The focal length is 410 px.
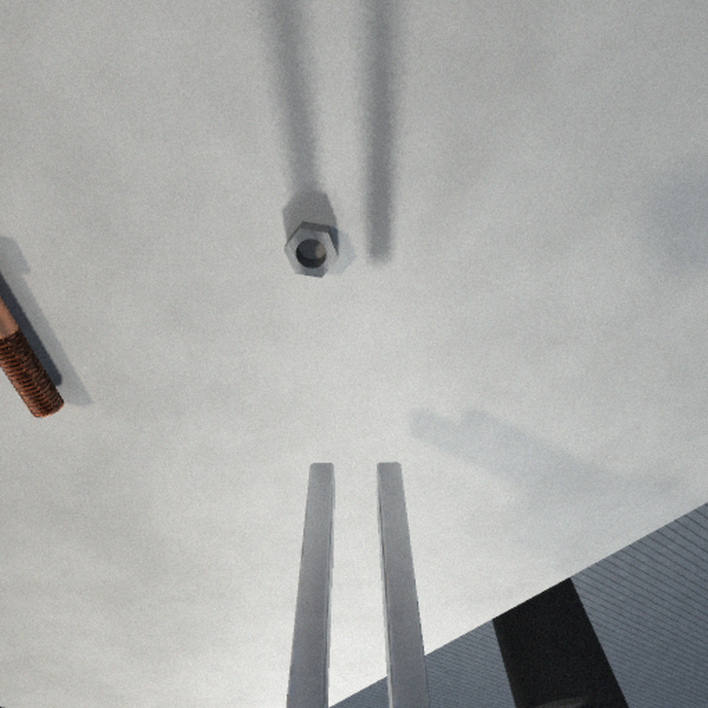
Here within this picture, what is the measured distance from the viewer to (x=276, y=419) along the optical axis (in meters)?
0.191

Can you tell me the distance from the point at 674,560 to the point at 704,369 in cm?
248.1

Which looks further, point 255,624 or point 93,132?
point 255,624

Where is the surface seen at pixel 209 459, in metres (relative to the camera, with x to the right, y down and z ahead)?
(-0.071, 0.051, 0.205)

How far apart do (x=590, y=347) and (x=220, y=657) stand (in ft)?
1.140

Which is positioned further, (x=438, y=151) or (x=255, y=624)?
(x=255, y=624)

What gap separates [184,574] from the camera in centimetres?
26.1

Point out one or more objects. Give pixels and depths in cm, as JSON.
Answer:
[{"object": "nut", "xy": [306, 262], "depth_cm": 14.4}, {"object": "bolt", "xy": [4, 331], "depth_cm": 14.8}]

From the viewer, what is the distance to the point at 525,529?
0.241 metres

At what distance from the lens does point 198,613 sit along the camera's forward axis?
0.947ft

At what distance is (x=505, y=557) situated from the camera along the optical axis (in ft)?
0.842

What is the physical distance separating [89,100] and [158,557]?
239mm

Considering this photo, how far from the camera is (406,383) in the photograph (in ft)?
0.591

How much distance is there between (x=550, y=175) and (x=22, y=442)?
250 millimetres

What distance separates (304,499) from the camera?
22.3 centimetres

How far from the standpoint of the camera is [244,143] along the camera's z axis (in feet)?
0.415

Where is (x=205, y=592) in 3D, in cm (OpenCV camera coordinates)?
(-9.6, 15.4, 27.4)
